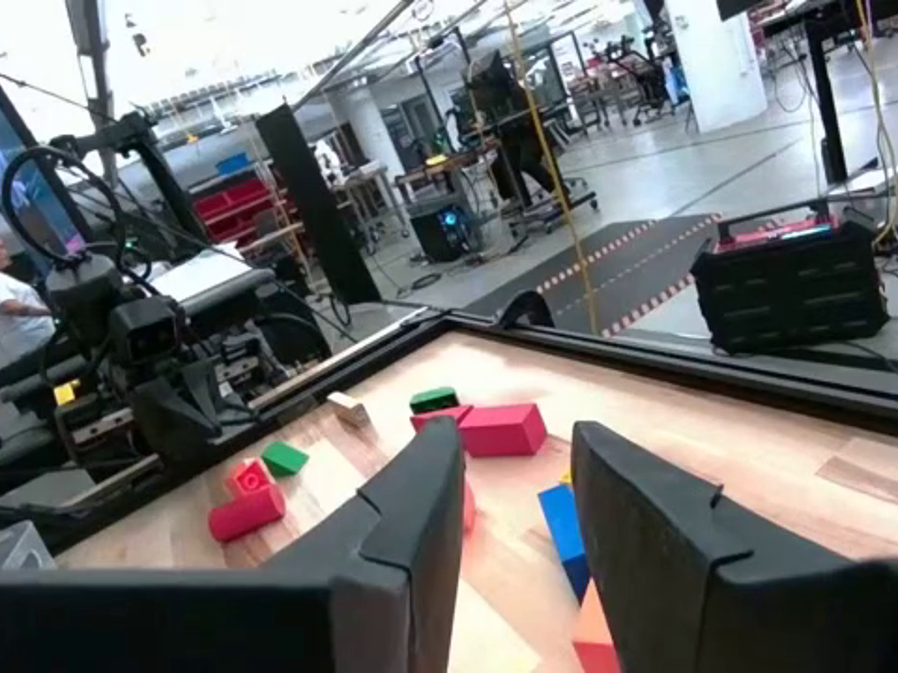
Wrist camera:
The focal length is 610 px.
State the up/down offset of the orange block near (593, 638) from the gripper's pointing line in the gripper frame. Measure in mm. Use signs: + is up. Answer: -157
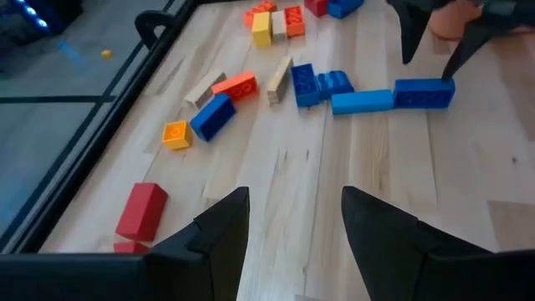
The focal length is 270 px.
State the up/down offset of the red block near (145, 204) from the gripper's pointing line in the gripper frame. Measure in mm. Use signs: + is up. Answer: -102
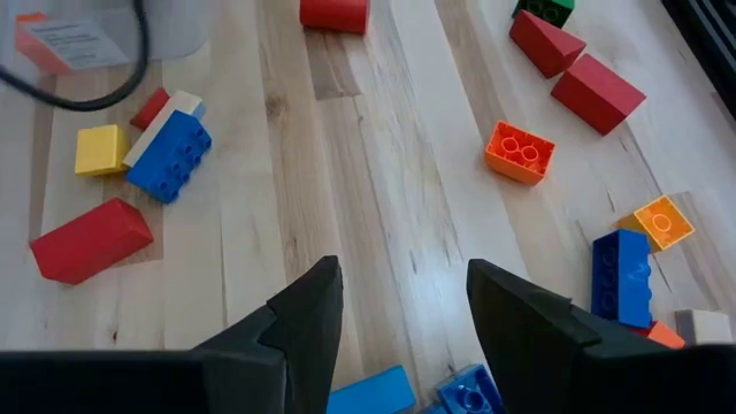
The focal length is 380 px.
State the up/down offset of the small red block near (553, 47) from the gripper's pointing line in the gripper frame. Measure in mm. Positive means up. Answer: +73
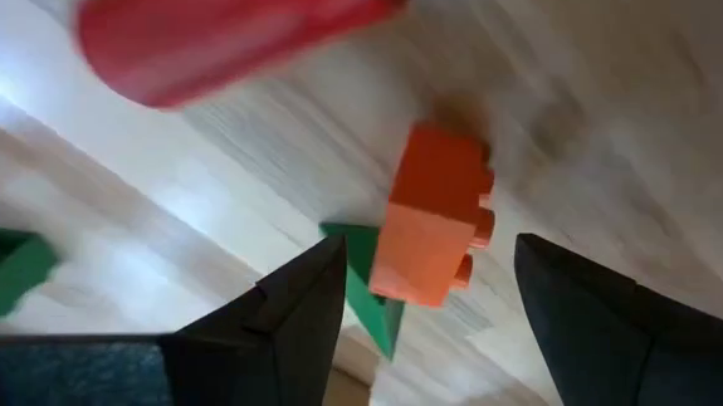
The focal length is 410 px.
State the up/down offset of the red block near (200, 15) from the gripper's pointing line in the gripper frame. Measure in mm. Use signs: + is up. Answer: +59
